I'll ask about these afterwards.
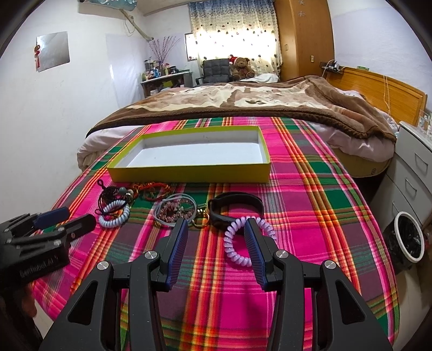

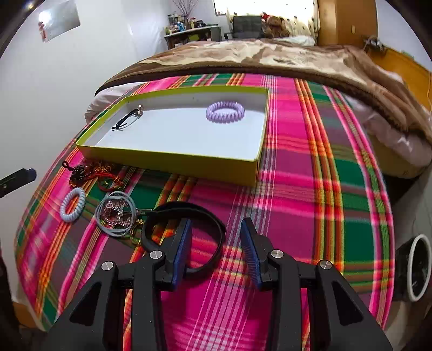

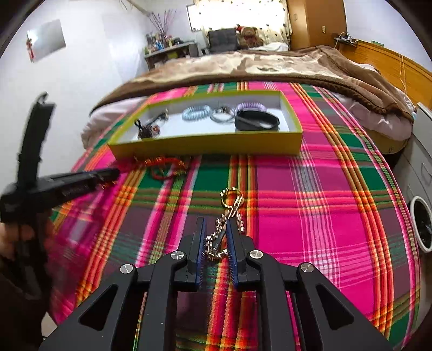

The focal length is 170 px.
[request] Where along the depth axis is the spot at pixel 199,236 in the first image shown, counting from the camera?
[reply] 177 mm
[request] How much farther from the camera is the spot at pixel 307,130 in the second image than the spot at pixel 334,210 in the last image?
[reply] 53 mm
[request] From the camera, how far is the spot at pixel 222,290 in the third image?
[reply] 105 mm
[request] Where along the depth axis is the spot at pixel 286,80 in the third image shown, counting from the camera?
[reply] 454 mm
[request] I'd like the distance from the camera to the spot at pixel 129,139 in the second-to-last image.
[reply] 222 mm
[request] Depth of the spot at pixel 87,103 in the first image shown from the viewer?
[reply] 1193 mm
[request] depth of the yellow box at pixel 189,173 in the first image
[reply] 238 mm
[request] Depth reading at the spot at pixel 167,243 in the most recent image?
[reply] 139 mm
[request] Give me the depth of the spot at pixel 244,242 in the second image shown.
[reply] 99 mm
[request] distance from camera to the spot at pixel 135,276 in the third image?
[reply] 56 mm
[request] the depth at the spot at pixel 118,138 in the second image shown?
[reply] 232 mm
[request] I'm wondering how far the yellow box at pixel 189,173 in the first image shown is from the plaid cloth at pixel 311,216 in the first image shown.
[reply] 175 mm
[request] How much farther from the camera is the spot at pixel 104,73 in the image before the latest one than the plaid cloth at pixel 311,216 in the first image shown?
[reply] 940 mm
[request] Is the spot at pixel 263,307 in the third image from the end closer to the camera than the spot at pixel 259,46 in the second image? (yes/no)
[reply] Yes
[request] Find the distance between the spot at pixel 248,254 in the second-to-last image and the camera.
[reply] 88 mm
